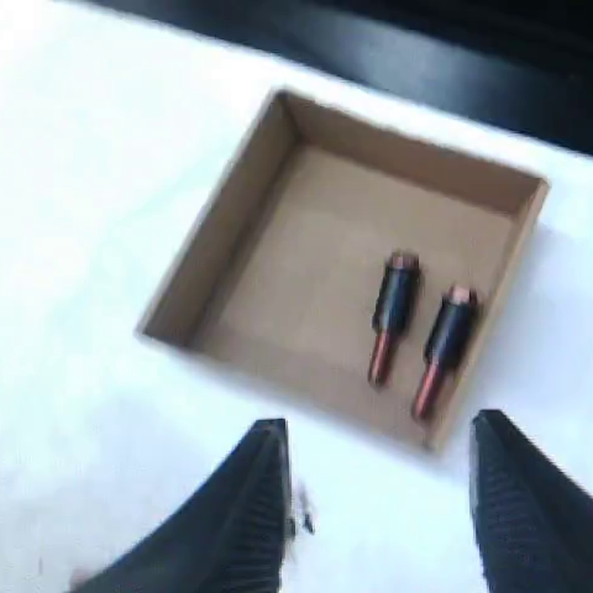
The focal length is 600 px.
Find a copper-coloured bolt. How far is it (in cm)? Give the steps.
Position in the image: (456, 320)
Edge pixels: (418, 420), (467, 288)
Apparent size = √((467 − 418)² + (420 − 288)²) = 141 px
Physical size ≈ 7.2 cm
Depth = focal length × physical size / apparent size = 600 × 7.2 / 141 = 30.6 cm
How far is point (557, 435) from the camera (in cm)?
30.4
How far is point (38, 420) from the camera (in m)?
0.30
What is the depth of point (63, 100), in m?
0.35
